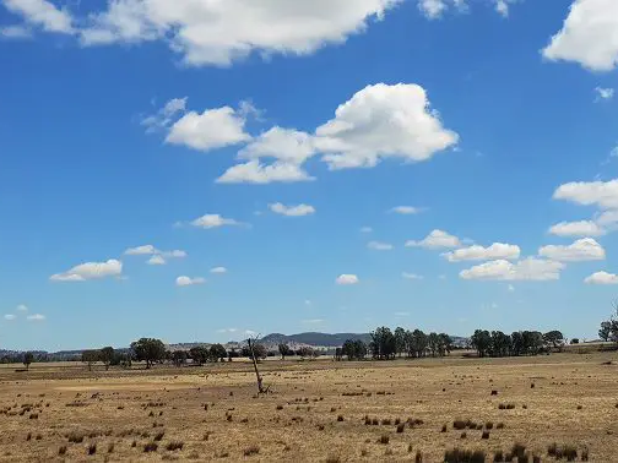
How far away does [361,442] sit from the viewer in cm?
3018

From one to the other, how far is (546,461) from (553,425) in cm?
1043

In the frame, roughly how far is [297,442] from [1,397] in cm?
4313

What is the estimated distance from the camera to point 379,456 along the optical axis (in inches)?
1049

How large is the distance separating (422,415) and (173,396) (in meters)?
29.6

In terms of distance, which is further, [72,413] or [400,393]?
[400,393]

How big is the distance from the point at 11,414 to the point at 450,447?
29.0 meters

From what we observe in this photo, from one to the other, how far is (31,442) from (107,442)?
10.8 feet

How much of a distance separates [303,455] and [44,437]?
12615mm

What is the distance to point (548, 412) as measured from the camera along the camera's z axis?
3993 centimetres

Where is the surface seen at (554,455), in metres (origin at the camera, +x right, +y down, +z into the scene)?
(7.60, 6.93, 24.90)

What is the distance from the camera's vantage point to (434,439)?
30.5 metres

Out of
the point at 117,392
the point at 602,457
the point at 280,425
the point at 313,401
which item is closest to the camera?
the point at 602,457

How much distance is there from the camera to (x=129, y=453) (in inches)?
1123

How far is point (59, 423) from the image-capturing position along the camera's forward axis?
134 feet

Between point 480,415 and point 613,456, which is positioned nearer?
point 613,456

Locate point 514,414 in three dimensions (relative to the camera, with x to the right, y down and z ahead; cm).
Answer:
(995, 889, 3906)

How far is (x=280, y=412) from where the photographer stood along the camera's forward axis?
45198mm

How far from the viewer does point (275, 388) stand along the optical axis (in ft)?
240

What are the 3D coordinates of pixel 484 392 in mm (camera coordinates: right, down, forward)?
(12643, 11603, 58010)

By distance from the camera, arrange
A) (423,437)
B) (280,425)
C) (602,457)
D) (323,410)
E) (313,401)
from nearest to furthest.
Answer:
1. (602,457)
2. (423,437)
3. (280,425)
4. (323,410)
5. (313,401)

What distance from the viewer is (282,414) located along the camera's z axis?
43441mm

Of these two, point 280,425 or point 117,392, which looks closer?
point 280,425
